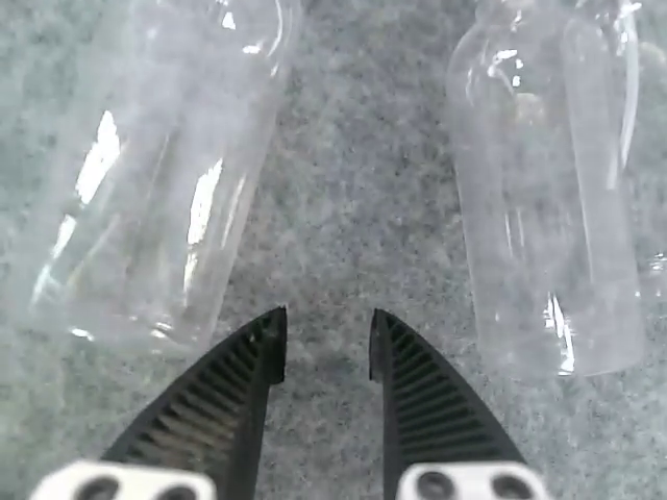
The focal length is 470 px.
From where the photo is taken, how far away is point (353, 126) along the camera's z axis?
0.461 ft

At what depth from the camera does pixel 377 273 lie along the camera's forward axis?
14.1cm

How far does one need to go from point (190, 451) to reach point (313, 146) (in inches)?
3.46

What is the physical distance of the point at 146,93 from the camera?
5.06 inches

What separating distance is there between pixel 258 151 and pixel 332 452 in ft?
0.29

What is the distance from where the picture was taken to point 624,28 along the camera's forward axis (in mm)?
162

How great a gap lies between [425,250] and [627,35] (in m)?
0.10

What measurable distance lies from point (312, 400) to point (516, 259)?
7.7 cm

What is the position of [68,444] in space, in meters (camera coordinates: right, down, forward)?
(-0.071, 0.050, 0.122)

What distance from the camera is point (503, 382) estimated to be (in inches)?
5.87

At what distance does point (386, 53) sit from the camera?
143mm

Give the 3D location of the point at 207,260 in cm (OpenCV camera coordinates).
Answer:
(-3.7, 0.3, 13.1)

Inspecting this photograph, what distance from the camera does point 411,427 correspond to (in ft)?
0.30

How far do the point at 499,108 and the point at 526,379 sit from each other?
3.43 inches

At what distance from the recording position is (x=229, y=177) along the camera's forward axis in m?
0.13

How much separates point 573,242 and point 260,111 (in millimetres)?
108

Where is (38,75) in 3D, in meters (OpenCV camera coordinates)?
(-0.080, -0.046, 0.123)

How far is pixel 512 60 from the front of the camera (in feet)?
0.50
